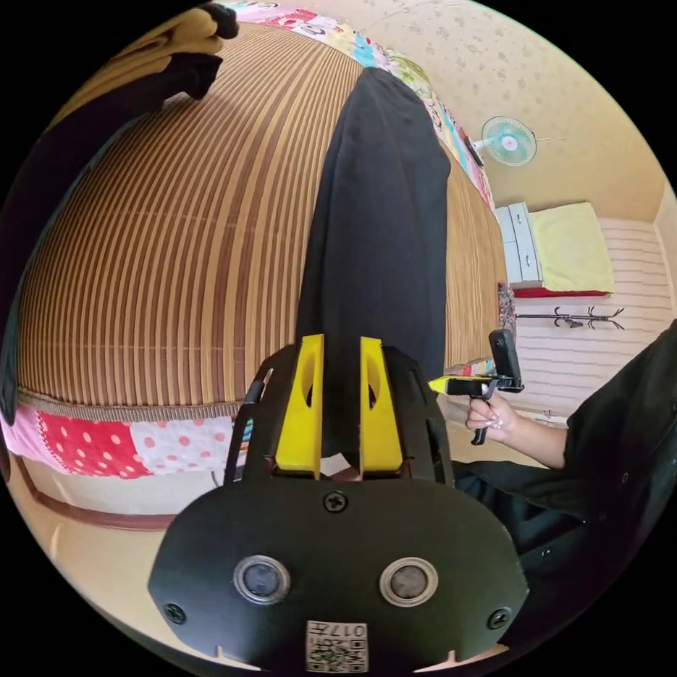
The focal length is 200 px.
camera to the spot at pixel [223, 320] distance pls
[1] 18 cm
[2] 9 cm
1
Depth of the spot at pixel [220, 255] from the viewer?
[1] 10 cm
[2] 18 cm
2
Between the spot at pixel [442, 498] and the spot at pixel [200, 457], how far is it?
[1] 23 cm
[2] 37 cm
1
